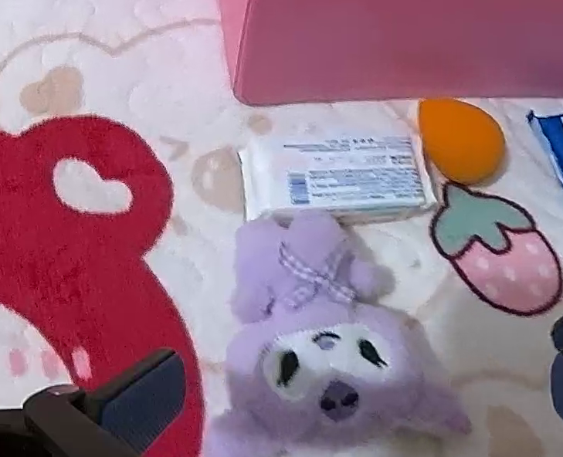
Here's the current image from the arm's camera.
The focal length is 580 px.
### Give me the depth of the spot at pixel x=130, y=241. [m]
0.251 meters

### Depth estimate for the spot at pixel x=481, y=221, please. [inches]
11.2 inches

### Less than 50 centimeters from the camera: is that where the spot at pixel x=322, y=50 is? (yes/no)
yes

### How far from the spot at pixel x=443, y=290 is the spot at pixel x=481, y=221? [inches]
1.8 inches

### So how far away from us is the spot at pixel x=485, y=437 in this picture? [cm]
23.1 centimeters

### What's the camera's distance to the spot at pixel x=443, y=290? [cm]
26.3 centimeters

